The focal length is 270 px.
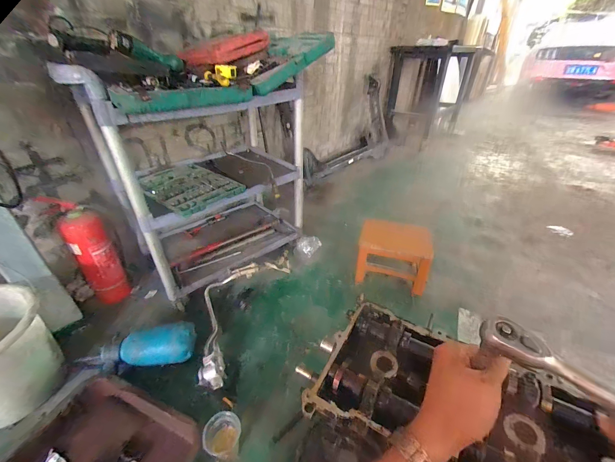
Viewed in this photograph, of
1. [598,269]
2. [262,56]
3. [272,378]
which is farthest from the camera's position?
[598,269]

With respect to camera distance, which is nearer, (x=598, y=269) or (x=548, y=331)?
(x=548, y=331)

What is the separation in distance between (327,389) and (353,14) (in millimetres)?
2479

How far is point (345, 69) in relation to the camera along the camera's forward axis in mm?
2198

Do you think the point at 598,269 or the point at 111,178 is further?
the point at 598,269

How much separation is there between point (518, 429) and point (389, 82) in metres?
2.780

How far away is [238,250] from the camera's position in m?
1.203

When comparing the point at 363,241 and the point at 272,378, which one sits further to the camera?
the point at 363,241

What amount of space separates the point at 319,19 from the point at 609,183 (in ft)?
7.743

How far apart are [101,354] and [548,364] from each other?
1120 millimetres

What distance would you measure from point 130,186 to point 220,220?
663 millimetres

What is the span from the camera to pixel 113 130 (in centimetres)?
78.1

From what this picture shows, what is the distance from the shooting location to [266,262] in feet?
3.978

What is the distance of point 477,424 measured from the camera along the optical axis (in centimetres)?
24.2

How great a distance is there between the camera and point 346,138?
8.280 feet

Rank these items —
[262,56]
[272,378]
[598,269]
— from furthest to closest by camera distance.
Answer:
[598,269] → [262,56] → [272,378]

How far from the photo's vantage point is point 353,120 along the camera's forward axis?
252.2 centimetres

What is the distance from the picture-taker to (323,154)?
89.84 inches

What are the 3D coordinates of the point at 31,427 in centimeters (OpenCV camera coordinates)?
(-78.8, 56.1, 77.0)

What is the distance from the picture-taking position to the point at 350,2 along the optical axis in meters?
1.935

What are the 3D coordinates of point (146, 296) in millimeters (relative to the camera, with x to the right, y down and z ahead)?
(-667, 271, 1120)

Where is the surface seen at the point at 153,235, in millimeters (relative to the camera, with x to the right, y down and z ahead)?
(-529, 18, 931)

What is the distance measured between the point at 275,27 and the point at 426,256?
146.9 centimetres
